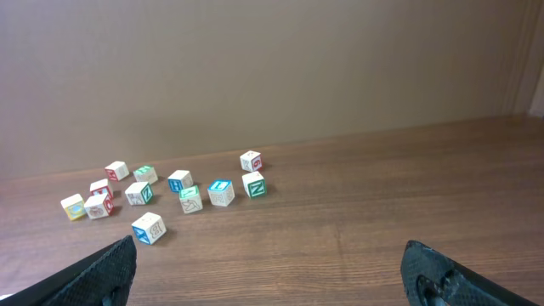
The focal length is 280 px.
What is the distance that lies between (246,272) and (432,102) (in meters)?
0.531

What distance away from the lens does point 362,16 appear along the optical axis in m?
0.523

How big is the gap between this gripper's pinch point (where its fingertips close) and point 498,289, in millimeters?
62

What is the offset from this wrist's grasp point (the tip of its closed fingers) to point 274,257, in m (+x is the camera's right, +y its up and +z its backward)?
(0.007, -0.093, -0.239)

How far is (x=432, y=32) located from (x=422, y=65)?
6.3 cm

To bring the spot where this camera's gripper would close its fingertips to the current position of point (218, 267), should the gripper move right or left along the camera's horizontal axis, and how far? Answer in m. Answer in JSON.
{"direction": "left", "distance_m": 0.061}

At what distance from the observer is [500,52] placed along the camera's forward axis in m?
0.547

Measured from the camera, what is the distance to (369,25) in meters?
0.530

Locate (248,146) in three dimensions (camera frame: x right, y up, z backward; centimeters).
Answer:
(-4.8, 1.3, -64.5)

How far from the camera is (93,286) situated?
7.2 cm

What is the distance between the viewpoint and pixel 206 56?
55.7 centimetres

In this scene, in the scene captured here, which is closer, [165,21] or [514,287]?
[514,287]

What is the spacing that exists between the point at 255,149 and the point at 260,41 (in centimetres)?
23.0

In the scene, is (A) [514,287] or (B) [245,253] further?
(B) [245,253]

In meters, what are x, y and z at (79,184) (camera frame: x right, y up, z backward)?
(-0.419, -0.071, -0.603)

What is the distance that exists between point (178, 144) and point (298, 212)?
0.366m

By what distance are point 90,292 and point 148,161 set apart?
0.638 metres

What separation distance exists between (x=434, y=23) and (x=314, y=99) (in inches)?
10.61

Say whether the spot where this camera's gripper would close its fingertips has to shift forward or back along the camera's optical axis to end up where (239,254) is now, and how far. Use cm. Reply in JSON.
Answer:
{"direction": "forward", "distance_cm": 25.0}

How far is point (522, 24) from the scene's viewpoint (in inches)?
20.67

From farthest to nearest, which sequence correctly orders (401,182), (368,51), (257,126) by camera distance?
(257,126), (368,51), (401,182)

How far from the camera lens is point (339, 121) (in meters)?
0.617

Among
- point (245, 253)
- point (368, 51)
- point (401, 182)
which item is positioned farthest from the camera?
point (368, 51)

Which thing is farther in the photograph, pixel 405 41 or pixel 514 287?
pixel 405 41

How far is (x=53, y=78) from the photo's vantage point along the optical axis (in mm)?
578

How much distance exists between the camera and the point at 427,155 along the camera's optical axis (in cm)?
49.2

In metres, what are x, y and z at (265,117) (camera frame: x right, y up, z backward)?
(-0.008, 0.076, -0.614)
